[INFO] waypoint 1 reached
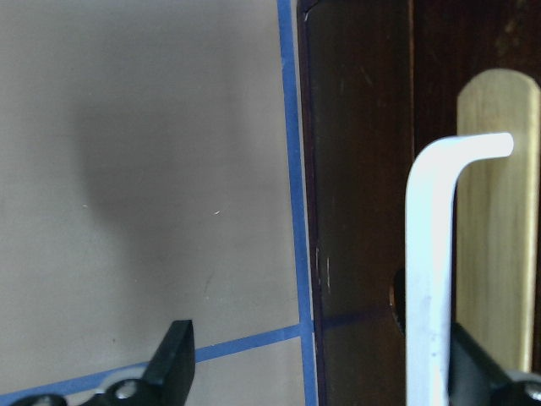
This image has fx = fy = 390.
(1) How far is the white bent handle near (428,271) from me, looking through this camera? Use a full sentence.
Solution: From the lens, the white bent handle near (428,271) is about 0.124 m away.
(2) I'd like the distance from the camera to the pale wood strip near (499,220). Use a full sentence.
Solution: The camera is separated from the pale wood strip near (499,220) by 0.132 m.
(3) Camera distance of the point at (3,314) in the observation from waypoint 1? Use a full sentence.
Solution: The estimated depth of the point at (3,314) in the observation from waypoint 1 from the camera is 0.227 m.
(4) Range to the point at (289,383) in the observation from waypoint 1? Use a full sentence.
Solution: The camera sees the point at (289,383) in the observation from waypoint 1 at a depth of 0.298 m.
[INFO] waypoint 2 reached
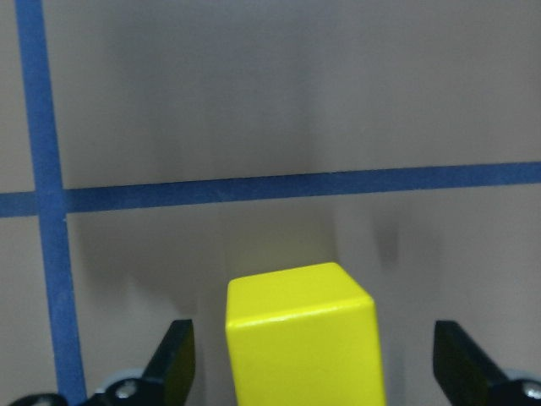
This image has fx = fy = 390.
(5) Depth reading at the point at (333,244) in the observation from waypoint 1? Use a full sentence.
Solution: Along the camera's viewing axis, the point at (333,244) in the observation from waypoint 1 is 0.255 m out.
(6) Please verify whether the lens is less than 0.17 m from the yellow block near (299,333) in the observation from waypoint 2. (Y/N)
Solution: Y
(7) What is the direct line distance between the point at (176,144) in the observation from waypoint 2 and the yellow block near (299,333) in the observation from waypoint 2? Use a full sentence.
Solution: In the real scene, the point at (176,144) in the observation from waypoint 2 and the yellow block near (299,333) in the observation from waypoint 2 are separated by 0.092 m, point to point.
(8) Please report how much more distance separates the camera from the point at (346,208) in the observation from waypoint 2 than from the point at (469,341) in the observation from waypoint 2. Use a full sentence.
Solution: The distance from the camera to the point at (346,208) in the observation from waypoint 2 exceeds that to the point at (469,341) in the observation from waypoint 2 by 0.050 m.
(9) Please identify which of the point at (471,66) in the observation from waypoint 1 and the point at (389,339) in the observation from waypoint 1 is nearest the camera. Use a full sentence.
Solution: Of the point at (471,66) in the observation from waypoint 1 and the point at (389,339) in the observation from waypoint 1, the shallower in depth is the point at (471,66) in the observation from waypoint 1.
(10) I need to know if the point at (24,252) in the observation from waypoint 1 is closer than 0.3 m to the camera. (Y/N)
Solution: Y
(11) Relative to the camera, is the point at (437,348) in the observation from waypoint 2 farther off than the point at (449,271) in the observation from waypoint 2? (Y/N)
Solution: N
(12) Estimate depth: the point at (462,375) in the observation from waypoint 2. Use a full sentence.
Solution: From where the picture was taken, the point at (462,375) in the observation from waypoint 2 is about 0.122 m away.
